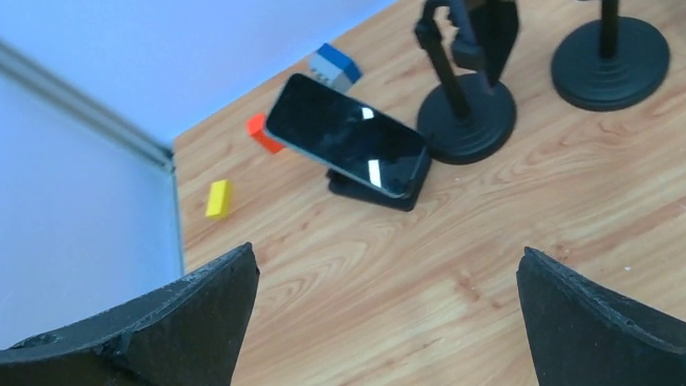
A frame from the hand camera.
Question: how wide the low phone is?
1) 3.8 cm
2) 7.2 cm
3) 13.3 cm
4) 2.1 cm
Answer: 2) 7.2 cm

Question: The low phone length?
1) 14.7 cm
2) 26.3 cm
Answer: 1) 14.7 cm

